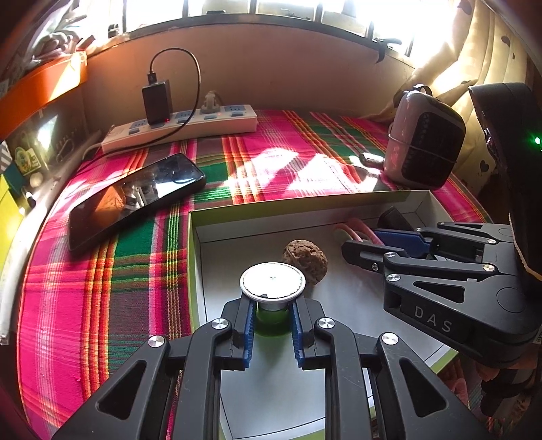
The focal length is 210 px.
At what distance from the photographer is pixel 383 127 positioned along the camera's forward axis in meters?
0.417

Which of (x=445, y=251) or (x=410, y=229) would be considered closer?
(x=445, y=251)

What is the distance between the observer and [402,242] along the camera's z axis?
0.135m

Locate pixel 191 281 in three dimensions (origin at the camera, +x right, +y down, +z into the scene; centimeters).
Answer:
(-4.2, 2.7, 10.3)

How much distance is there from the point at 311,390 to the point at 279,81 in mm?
497

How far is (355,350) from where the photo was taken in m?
0.062

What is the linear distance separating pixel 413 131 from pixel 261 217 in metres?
0.206

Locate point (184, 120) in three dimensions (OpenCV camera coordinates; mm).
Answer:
(-129, -162, 260)

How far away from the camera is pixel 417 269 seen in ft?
0.289

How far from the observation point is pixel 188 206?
18.3cm

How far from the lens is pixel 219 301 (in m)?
0.128

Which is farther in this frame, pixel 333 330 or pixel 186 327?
pixel 186 327

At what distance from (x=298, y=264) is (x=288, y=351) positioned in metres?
0.055

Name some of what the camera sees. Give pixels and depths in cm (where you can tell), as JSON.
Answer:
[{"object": "walnut", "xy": [306, 258], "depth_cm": 12.5}, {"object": "box", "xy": [194, 256]}, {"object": "round white cap", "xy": [272, 281], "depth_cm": 10.3}]

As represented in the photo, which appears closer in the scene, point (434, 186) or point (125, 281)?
point (125, 281)

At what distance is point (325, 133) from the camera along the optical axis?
0.325 m

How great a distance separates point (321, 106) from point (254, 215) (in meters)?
0.415

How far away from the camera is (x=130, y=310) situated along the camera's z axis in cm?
11.6
